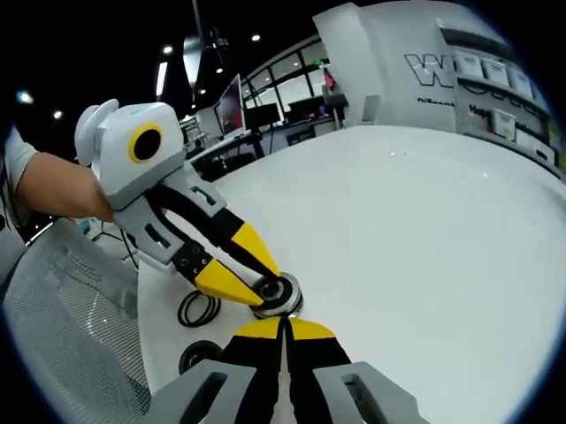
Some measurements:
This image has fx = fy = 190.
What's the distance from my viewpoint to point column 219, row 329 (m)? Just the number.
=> 0.134
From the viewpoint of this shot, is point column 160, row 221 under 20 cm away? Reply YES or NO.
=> YES
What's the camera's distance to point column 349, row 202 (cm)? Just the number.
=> 25.0
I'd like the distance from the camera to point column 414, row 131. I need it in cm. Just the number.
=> 62.9
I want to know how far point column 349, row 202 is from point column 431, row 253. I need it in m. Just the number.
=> 0.136
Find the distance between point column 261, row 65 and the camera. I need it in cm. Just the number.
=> 296.8
